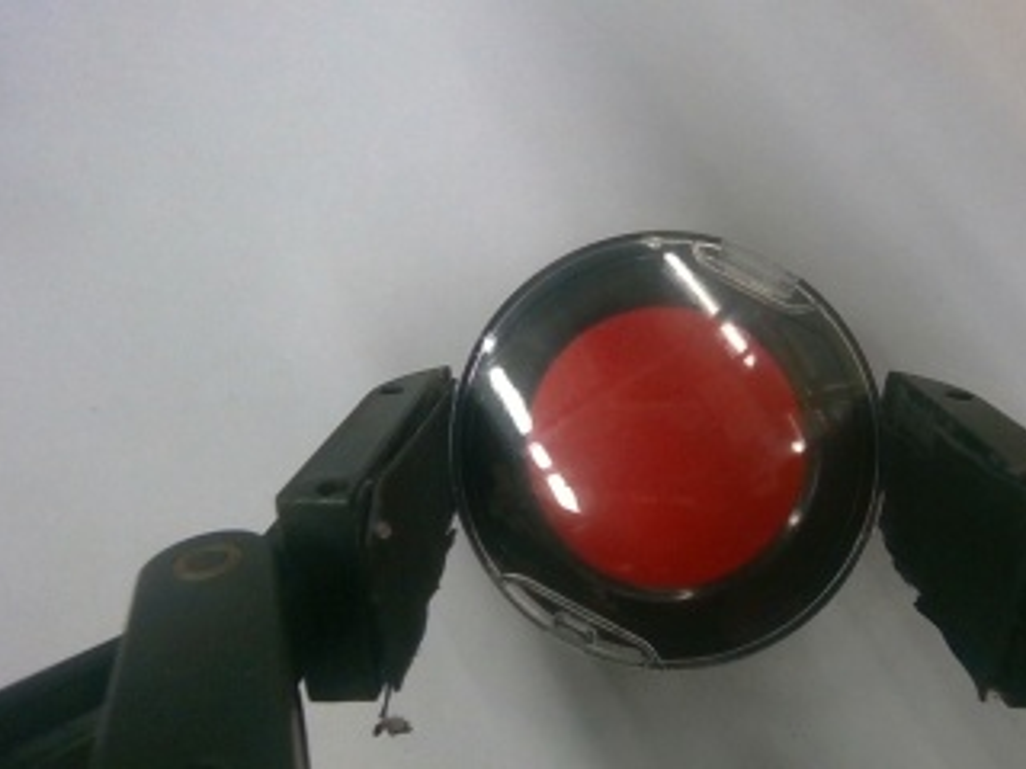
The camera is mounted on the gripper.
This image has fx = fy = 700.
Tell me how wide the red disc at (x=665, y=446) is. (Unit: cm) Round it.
It measures about 3 cm.
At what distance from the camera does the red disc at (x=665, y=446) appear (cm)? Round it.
The camera is 8 cm from the red disc at (x=665, y=446).
